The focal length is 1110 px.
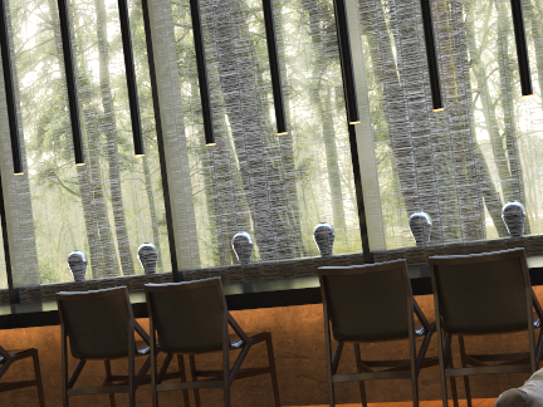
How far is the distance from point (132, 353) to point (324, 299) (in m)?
1.16

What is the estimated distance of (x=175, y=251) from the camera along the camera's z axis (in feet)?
26.7

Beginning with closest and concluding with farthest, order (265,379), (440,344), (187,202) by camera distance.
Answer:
(440,344), (265,379), (187,202)

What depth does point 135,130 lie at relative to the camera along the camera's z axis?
687 centimetres

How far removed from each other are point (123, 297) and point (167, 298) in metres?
0.28

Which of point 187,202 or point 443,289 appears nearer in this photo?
point 443,289

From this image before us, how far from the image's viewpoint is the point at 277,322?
21.3 feet

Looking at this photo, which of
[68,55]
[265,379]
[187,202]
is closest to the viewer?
[265,379]

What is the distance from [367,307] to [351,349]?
911 mm

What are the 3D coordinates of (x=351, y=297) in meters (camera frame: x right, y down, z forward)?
(0.39, 0.46, 5.46)

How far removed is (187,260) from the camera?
27.2 ft

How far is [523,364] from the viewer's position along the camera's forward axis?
5.10m

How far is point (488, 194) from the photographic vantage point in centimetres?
2030

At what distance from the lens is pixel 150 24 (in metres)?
8.17

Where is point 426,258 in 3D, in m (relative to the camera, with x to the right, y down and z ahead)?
(1.03, 0.36, 7.40)

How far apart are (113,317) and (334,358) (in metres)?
1.28

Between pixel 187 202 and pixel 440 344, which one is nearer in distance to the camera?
pixel 440 344

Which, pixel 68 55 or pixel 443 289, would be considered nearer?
pixel 443 289

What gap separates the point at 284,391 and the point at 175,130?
2484mm

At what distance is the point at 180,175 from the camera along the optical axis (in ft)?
26.8

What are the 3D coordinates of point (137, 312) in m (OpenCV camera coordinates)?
(-0.78, 0.63, 6.50)

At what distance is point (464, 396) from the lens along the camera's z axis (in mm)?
6028

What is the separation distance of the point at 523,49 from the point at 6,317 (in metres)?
3.49
